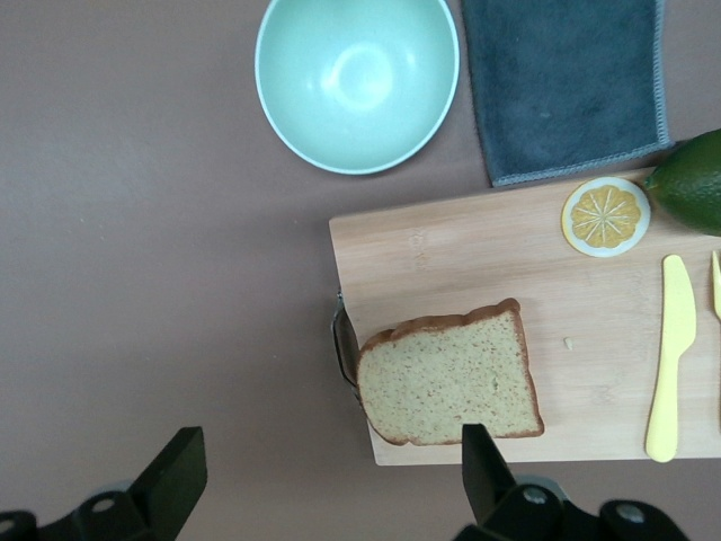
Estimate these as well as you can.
is the camera less than 20 centimeters away from the surface at (254,284)
Answer yes or no.

no

How far away does the green bowl sit from the point where this was shot? Tell me briefly.

31.9 centimeters, roughly.

i need the depth for the surface at (490,56)
Tell me briefly.

Looks like 30.4 centimeters.

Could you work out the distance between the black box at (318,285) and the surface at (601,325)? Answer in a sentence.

I can't spot any black box.

